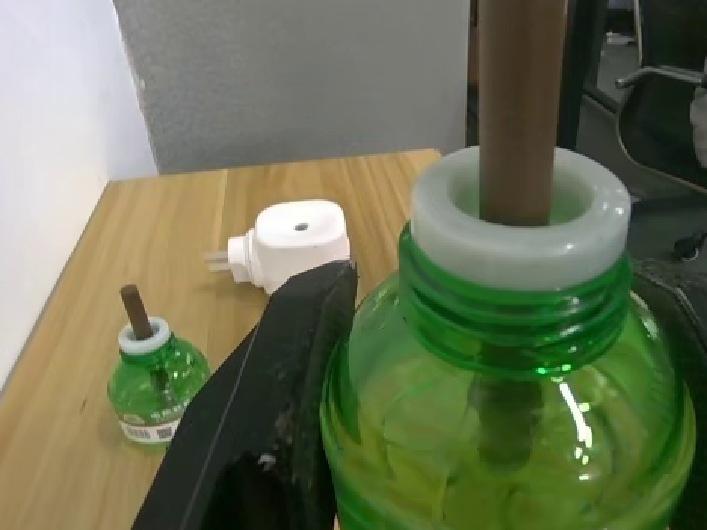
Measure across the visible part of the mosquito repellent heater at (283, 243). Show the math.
Physical span ≈ 8.4 cm
Opposite edges: (220, 273), (345, 216)
Span in pixels = sqrt((345 - 220)^2 + (273 - 216)^2) = 137 px
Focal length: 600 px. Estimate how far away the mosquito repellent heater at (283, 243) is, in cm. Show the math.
Depth = focal length * physical span / span in pixels = 600 * 8.4 / 137 = 36.8 cm
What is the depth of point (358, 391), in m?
0.07
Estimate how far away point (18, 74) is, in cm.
36.7
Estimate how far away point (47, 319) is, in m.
0.34
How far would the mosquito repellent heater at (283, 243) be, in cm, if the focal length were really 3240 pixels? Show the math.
Depth = focal length * physical span / span in pixels = 3240 * 8.4 / 137 = 198.7 cm
